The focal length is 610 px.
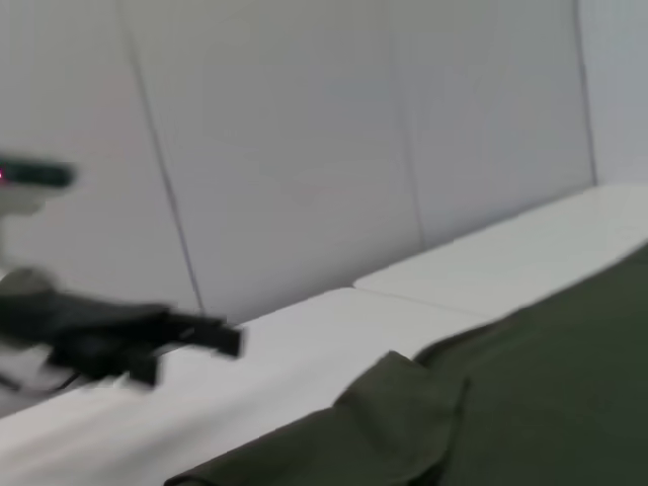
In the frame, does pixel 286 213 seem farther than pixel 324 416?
Yes

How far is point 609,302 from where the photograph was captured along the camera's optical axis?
2.027 ft

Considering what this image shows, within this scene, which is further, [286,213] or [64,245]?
[286,213]

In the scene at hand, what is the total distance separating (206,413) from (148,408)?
0.271 feet

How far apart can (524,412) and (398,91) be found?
0.666 meters

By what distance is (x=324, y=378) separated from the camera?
0.609m

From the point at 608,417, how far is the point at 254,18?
69.6 centimetres

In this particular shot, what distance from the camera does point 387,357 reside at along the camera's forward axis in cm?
56.7

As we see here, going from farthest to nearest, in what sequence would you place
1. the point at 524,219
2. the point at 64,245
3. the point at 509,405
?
the point at 524,219
the point at 64,245
the point at 509,405

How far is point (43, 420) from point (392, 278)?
487 mm

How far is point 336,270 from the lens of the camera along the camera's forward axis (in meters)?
0.980

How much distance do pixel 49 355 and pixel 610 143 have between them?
1055 mm

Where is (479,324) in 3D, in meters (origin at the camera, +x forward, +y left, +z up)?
(0.653, -0.159, -0.085)

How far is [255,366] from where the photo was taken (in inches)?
27.12

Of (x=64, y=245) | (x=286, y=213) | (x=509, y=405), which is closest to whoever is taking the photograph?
(x=509, y=405)

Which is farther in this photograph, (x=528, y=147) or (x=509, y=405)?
(x=528, y=147)

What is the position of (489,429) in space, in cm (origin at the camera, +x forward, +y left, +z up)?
(43.6, -11.3, -13.1)

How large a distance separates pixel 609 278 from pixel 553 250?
0.574 ft

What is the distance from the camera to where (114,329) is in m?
0.457

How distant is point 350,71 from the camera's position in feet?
3.133

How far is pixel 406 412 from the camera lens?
0.481 m

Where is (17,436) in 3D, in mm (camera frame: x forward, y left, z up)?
(648, 327, -202)

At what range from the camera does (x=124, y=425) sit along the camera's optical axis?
24.23 inches
